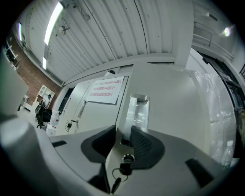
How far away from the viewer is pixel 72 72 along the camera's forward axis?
199.2 centimetres

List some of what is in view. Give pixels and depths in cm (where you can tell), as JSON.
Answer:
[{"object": "handle", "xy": [137, 111], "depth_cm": 11.6}, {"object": "hanging key", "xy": [116, 185]}]

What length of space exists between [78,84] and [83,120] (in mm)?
454

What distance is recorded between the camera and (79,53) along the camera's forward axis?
116.1 cm

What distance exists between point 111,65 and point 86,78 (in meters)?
1.121

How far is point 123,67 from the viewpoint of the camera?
3.941 ft

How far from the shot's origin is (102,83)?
31.9 cm

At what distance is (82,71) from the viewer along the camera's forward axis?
1.826 metres

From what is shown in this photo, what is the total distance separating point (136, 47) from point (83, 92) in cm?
123.9

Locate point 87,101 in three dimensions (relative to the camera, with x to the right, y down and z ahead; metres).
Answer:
(-0.203, 0.017, 0.294)

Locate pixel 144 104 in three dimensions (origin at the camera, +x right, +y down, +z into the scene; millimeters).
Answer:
(43, 12, 119)

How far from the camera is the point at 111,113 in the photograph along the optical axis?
207mm

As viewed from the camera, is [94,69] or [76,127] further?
[94,69]

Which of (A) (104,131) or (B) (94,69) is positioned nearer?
(A) (104,131)

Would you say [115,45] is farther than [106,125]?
Yes

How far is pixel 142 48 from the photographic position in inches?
35.96

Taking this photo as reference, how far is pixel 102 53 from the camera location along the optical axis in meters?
1.160

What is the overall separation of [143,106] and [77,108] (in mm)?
377
